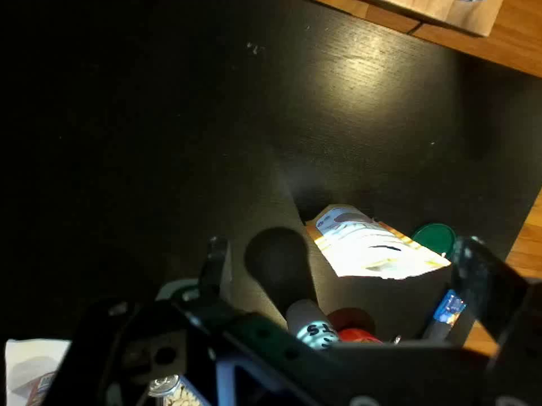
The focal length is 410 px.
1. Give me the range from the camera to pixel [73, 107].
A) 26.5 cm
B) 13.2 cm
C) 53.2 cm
C) 53.2 cm
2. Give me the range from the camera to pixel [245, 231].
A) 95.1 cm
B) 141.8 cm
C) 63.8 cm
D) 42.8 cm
C) 63.8 cm
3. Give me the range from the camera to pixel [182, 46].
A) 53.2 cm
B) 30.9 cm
A) 53.2 cm
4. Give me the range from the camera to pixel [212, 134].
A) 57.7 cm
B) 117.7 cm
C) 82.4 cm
A) 57.7 cm
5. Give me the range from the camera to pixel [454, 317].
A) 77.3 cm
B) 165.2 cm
A) 77.3 cm
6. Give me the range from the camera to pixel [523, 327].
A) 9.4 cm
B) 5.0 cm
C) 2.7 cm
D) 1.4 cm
A) 9.4 cm
